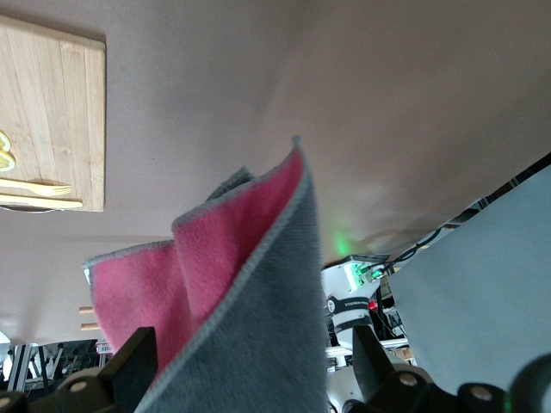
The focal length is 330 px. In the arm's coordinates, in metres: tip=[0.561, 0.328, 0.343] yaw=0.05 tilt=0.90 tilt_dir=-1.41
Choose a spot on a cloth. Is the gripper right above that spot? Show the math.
Cloth: pixel (232, 317)
Where the gripper would land: (251, 291)
Error right in the image ~ -0.011 m
Error up in the image ~ 0.001 m
Image right, in the arm's axes = (cos(yaw), sin(yaw)) = (cos(0.05), sin(0.05)) = (0.999, 0.050)
Image up, in the arm's axes = (-sin(yaw), cos(yaw)) = (-0.050, 0.999)
Move = error right * image right + error up * image up = -0.011 * (0.999, 0.050) + 0.001 * (-0.050, 0.999) = (-0.011, 0.000) m
New position = tip + move = (0.561, 0.328) + (-0.011, 0.000) = (0.550, 0.328) m
Length of the move = sqrt((-0.011)**2 + 0.000**2) = 0.011 m
Lined up (within 0.02 m)? 0.011 < 0.02, so yes
